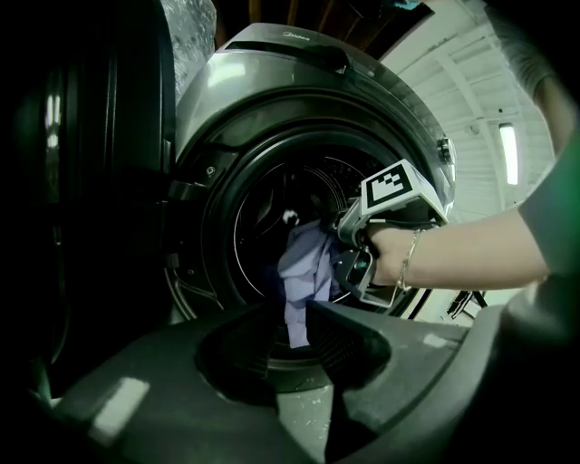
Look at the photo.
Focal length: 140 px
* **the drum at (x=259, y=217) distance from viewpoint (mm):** 581
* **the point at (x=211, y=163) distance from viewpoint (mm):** 135
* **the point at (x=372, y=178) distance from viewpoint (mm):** 156
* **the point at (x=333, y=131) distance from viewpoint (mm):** 145
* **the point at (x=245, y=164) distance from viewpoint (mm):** 142
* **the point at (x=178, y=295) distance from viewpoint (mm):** 157
